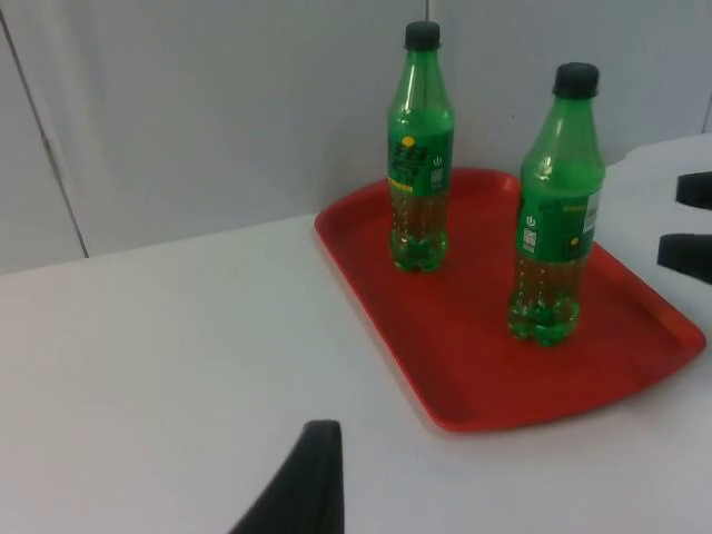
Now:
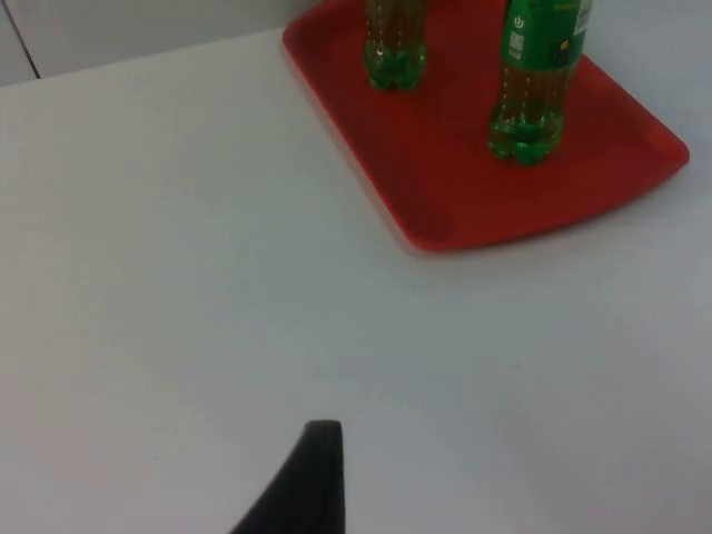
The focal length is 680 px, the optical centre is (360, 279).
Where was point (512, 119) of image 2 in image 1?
[529, 304]
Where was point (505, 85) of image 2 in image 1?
[522, 273]
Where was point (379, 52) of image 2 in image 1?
[404, 240]
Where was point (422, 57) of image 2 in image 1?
[443, 243]
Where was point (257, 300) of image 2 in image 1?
hidden
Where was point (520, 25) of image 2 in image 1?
[532, 223]
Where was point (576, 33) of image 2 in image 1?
[586, 231]
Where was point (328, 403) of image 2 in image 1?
out of view
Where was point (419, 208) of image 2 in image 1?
[442, 387]
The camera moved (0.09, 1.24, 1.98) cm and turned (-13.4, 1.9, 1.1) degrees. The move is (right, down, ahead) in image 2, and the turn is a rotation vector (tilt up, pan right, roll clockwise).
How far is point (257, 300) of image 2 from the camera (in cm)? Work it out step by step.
Same point in image 1: hidden, so can't triangulate
Depth by eye ≈ 49.2 cm
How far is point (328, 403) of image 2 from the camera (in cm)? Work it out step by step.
Same point in image 1: out of view, so can't triangulate
Depth by eye ≈ 43.6 cm
